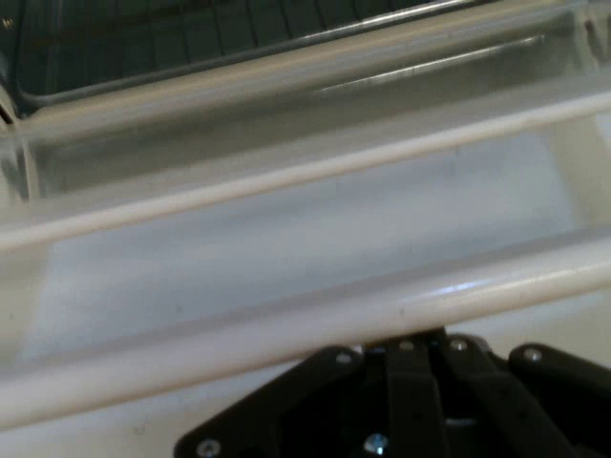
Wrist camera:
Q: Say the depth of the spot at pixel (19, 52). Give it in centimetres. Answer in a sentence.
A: The spot at pixel (19, 52) sits 40.3 cm from the camera.
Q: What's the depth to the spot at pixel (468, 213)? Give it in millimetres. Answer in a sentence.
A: The estimated depth of the spot at pixel (468, 213) from the camera is 364 mm.
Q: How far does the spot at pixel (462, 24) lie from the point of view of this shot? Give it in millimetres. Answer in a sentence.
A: In this image, the depth of the spot at pixel (462, 24) is roughly 362 mm.
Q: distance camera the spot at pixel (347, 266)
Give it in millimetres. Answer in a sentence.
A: Measured from the camera, the spot at pixel (347, 266) is 356 mm away.
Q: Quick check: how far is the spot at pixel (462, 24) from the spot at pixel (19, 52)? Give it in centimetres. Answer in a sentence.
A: As the crow flies, the spot at pixel (462, 24) to the spot at pixel (19, 52) is 29.8 cm.
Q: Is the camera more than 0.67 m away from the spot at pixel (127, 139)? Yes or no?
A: no
